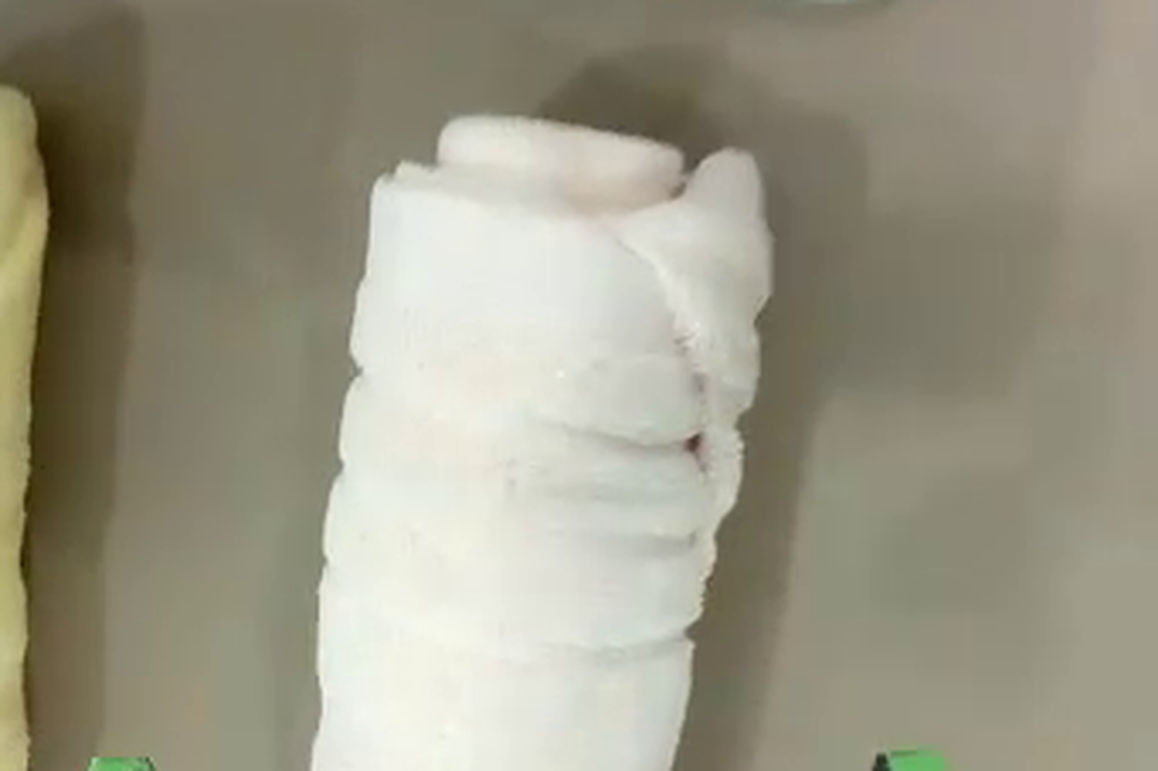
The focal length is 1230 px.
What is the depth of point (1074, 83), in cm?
22.2
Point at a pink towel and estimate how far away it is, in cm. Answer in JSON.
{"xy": [521, 630], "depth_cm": 20.5}
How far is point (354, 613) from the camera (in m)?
0.217
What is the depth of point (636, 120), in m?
0.251
